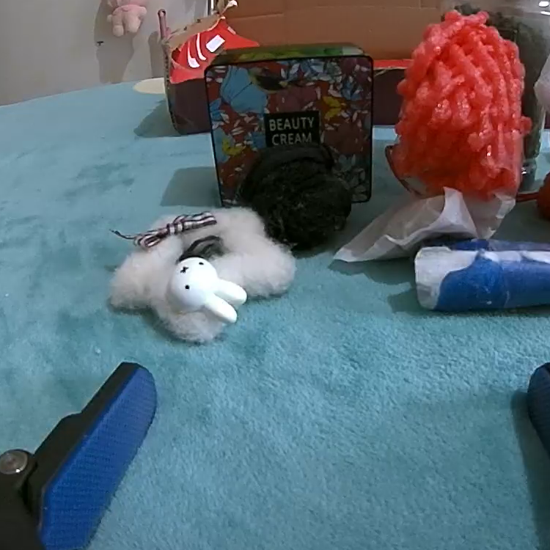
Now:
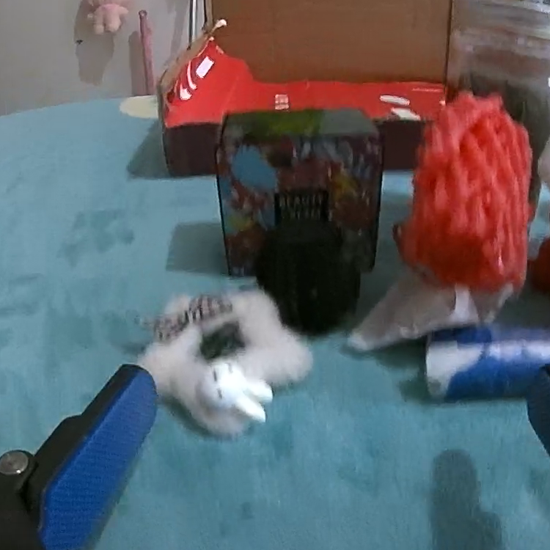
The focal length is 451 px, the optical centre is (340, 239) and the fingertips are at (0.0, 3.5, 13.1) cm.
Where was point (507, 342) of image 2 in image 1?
[505, 251]
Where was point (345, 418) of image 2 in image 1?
[326, 327]
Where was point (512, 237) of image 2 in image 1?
[501, 131]
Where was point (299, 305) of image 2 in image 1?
[285, 219]
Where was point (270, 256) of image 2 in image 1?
[258, 174]
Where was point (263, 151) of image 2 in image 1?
[252, 72]
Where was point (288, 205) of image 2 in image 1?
[278, 128]
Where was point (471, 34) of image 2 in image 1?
out of view
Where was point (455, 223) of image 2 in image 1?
[437, 114]
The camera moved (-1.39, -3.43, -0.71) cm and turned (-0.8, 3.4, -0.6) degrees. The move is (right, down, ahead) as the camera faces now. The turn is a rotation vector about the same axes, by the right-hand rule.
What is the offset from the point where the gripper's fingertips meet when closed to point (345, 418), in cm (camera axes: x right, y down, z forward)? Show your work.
Match in image 1: (326, 327)
Lens distortion: too large to triangulate
Depth ≈ 14.0 cm
Right of the camera ≈ 0.2 cm
Down from the camera ≈ 5.9 cm
From the fingertips = (right, down, depth) - fingertips = (0.2, 5.9, 14.0) - (0.0, 3.5, 13.1) = (0.2, 2.4, 0.9) cm
Between the fingers? no
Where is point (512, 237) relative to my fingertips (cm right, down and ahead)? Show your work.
Match in image 1: (501, 131)
Lens distortion: large, but it has little effect on this depth
With the camera's turn undone = (501, 131) rotated by (0.8, -3.4, 0.6) degrees = (473, 128)
Shift in y = 128 - 237 = -109 px
Pixels from centre = 128 - 239 = -111 px
Depth = (focal length * move down - pixels from centre * move ahead) / shift = (451 * (-3.43) - (-111) * (-0.71)) / (-109) = (-1546.93 - 78.81) / (-109) = -1625.74 / (-109) = 14.9 cm
Right of the camera ≈ 6.1 cm
Down from the camera ≈ -0.1 cm
From the fingertips = (right, down, depth) - fingertips = (6.1, -0.1, 14.9) - (0.0, 3.5, 13.1) = (6.1, -3.6, 1.8) cm
Between the fingers? no
